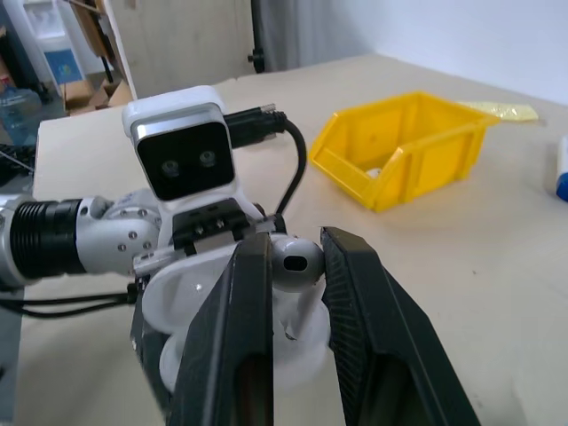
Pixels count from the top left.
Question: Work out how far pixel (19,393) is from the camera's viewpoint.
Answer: Around 24.5 centimetres

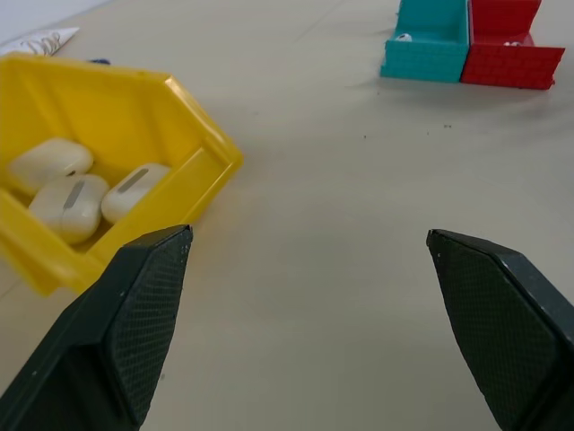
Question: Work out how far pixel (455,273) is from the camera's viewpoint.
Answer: Around 8.3 centimetres

